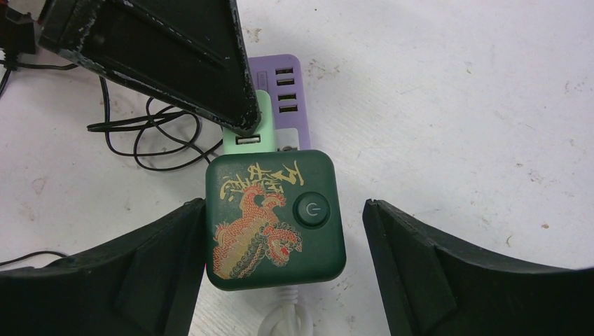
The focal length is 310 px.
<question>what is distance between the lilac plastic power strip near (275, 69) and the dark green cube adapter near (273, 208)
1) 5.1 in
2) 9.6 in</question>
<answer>1)</answer>
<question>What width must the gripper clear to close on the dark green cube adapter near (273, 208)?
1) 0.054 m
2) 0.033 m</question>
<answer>1)</answer>
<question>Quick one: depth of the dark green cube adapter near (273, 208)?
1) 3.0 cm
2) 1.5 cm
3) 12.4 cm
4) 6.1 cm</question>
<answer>3)</answer>
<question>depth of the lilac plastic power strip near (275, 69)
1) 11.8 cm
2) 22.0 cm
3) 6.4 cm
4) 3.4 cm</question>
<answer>2)</answer>
